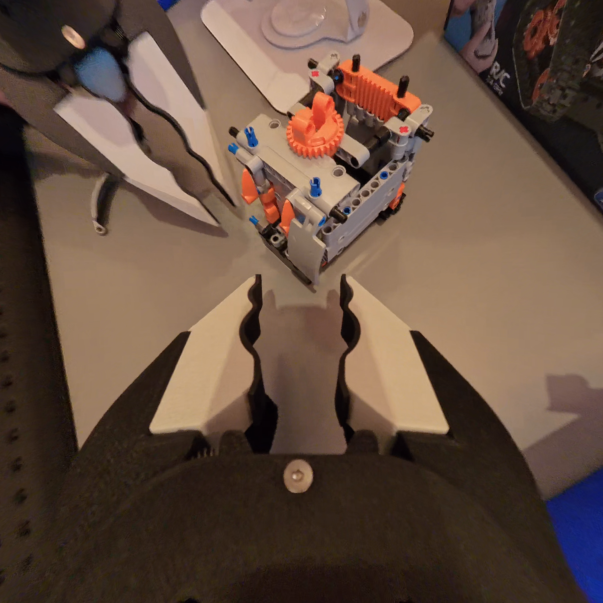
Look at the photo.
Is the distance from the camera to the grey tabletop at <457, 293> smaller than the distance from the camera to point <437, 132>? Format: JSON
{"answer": true}
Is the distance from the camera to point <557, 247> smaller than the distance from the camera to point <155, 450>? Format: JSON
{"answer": false}
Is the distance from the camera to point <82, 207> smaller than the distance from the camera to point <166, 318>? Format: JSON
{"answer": false}
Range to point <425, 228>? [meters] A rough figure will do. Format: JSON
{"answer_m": 0.22}
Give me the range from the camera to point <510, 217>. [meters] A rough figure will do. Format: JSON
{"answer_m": 0.21}
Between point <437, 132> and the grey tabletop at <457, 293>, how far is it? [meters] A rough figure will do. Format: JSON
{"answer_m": 0.16}
